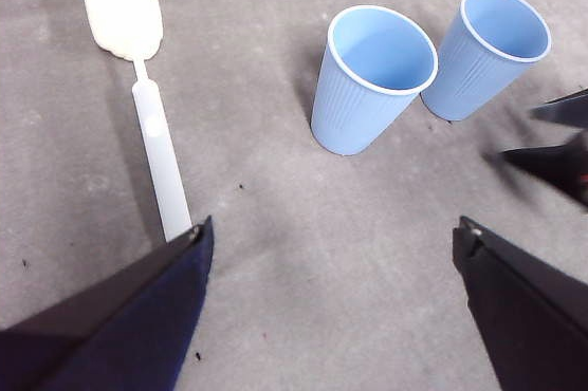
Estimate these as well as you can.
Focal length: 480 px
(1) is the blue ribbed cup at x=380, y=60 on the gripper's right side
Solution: yes
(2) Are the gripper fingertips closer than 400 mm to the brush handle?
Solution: yes
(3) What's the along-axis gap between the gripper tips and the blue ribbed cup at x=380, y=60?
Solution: about 281 mm
